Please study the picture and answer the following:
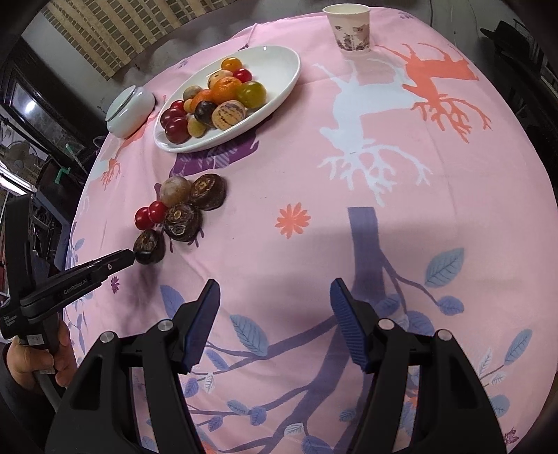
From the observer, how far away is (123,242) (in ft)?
0.897

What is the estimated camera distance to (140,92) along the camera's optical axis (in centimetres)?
34.8

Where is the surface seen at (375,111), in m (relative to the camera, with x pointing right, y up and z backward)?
(0.111, 0.131, -0.197)

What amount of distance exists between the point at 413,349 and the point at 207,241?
0.204 m

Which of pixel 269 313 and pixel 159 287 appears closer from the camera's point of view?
pixel 269 313

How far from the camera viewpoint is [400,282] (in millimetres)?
147

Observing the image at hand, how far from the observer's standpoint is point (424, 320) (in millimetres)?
130

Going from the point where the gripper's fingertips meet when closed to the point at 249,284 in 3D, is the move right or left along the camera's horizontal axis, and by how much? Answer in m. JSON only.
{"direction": "left", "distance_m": 0.026}

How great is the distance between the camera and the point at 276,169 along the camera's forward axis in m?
0.218

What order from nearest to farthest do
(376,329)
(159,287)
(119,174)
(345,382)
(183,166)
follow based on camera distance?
(376,329) → (345,382) → (159,287) → (183,166) → (119,174)

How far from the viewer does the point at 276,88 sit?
0.257 metres

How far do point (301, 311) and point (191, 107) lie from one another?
0.308 m

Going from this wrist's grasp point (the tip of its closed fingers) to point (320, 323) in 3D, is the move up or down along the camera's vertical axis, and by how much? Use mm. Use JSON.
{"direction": "down", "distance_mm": 40}

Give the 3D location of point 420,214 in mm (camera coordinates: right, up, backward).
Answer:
(124, 12, -154)

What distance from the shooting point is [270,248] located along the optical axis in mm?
193

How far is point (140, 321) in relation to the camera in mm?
219

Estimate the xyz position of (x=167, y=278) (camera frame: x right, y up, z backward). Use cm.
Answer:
(-12.7, -5.8, -22.3)

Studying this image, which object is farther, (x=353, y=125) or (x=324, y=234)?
(x=353, y=125)

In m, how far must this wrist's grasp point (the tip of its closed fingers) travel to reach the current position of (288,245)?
0.063

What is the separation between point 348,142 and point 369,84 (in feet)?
0.353

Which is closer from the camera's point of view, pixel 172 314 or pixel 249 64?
pixel 172 314

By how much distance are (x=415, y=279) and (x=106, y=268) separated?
27.9cm

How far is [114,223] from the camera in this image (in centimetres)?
29.7

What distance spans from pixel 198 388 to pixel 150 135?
41.6cm

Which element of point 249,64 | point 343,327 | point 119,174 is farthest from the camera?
point 119,174

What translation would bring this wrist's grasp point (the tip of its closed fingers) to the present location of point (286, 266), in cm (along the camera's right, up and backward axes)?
(0.7, 0.4, -5.3)

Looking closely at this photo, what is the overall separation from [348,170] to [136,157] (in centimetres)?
37.8
